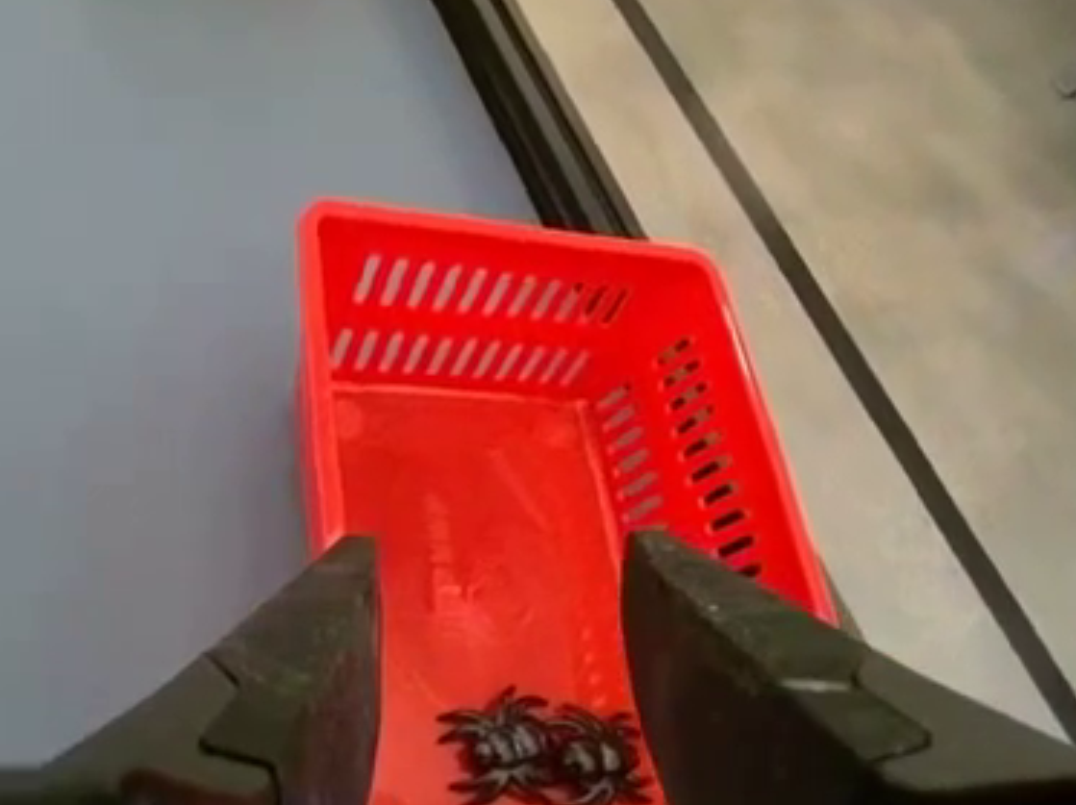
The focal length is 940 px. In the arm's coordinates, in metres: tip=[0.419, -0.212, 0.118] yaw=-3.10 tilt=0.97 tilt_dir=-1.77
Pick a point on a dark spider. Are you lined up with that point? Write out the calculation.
Dark spider: at (503, 737)
Going straight down, the gripper lands at: (281, 793)
Error right in the picture ≈ 0.052 m
Error up in the picture ≈ 0.016 m
Picture right, in the arm's axes = (cos(yaw), sin(yaw)) = (cos(-3.10), sin(-3.10)) = (-0.999, -0.042)
Picture up, in the arm's axes = (-sin(yaw), cos(yaw)) = (0.042, -0.999)
Move = error right × picture right + error up × picture up = 0.052 × (-0.999, -0.042) + 0.016 × (0.042, -0.999) = (-0.051, -0.018) m
New position = tip + move = (0.419, -0.212) + (-0.051, -0.018) = (0.368, -0.230) m
Distance to move = √((-0.051)² + (-0.018)²) = 0.054 m
Lined up (within 0.02 m)? 0.054 ≥ 0.02, so no
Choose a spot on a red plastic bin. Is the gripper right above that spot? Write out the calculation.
Red plastic bin: at (535, 416)
Going straight down, the gripper lands at: (281, 793)
Error right in the picture ≈ 0.066 m
Error up in the picture ≈ 0.107 m
Picture right, in the arm's axes = (cos(yaw), sin(yaw)) = (cos(-3.10), sin(-3.10)) = (-0.999, -0.042)
Picture up, in the arm's axes = (-sin(yaw), cos(yaw)) = (0.042, -0.999)
Move = error right × picture right + error up × picture up = 0.066 × (-0.999, -0.042) + 0.107 × (0.042, -0.999) = (-0.061, -0.110) m
New position = tip + move = (0.419, -0.212) + (-0.061, -0.110) = (0.358, -0.322) m
Distance to move = √((-0.061)² + (-0.110)²) = 0.126 m
Lined up (within 0.02 m)? 0.126 ≥ 0.02, so no
